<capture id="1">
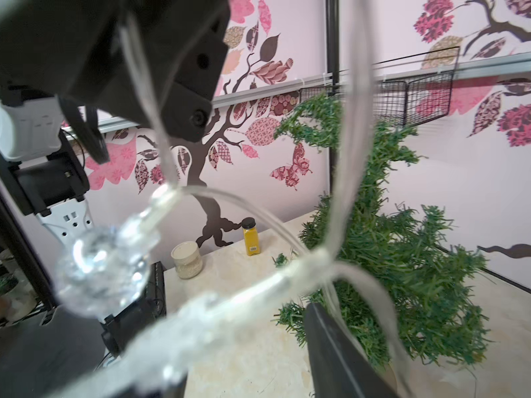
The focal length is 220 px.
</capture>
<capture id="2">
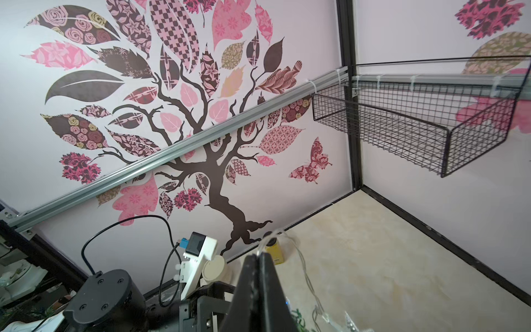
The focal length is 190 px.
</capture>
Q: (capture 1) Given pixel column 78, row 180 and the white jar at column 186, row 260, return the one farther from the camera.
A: the white jar at column 186, row 260
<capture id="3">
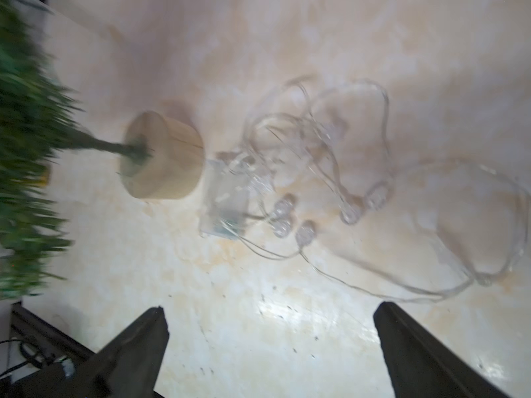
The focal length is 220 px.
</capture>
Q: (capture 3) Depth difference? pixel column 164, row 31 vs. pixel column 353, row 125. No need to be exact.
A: 5 in
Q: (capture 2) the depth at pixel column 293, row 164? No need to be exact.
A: 27 in
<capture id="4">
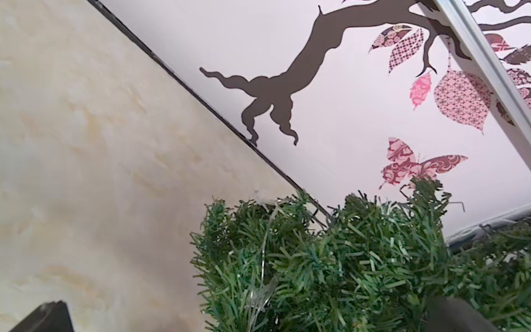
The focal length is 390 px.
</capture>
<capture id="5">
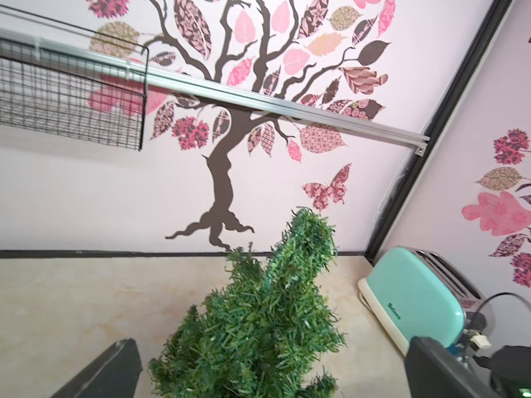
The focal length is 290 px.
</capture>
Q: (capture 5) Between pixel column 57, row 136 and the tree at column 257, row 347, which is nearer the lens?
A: the tree at column 257, row 347
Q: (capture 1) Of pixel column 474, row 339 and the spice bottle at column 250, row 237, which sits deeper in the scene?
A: the spice bottle at column 250, row 237
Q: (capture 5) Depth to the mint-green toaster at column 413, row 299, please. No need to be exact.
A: 28 in
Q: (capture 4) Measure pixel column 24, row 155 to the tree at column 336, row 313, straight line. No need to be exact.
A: 13 in
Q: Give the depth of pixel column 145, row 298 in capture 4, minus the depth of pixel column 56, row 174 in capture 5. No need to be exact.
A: -7 in
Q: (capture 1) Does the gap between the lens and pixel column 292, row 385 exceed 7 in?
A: yes
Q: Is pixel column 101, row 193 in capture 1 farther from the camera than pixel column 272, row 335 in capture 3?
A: yes
